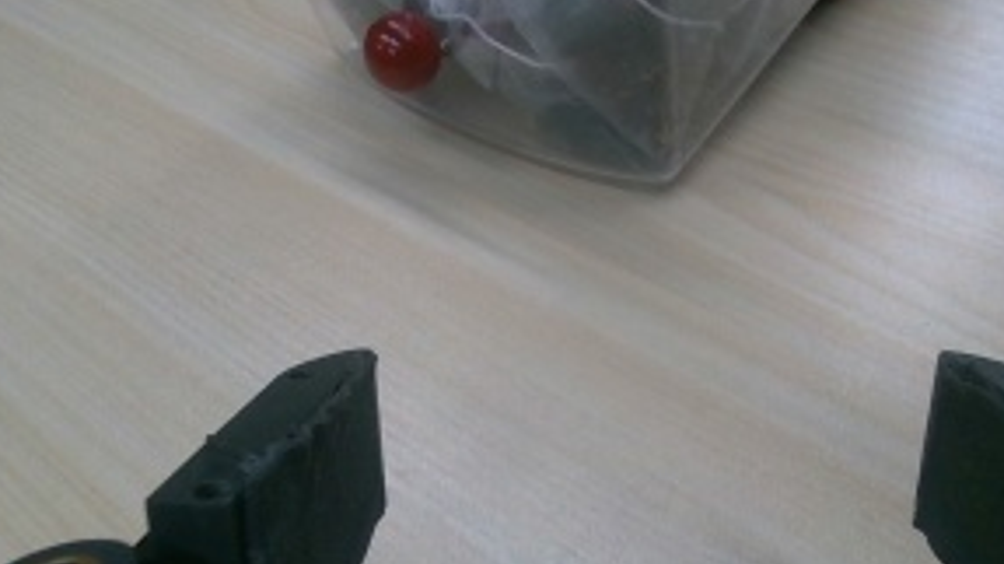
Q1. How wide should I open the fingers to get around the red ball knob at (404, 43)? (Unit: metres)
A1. 0.017m

